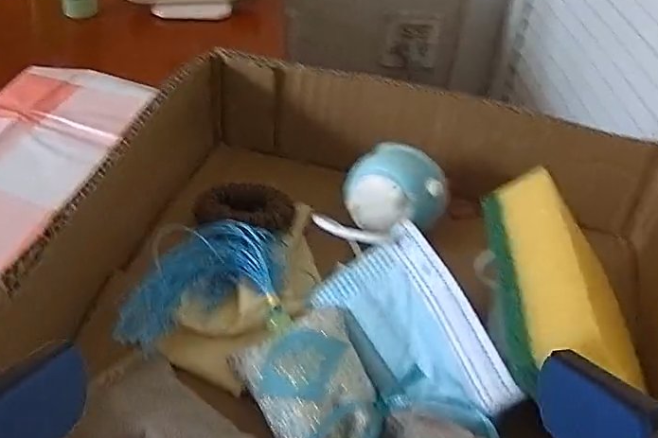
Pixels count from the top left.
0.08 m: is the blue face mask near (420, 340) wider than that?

No

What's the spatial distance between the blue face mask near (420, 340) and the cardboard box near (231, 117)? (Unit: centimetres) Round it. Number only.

18

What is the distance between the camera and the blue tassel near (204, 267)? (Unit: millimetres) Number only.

290

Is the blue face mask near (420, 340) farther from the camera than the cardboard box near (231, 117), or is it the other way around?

cardboard box

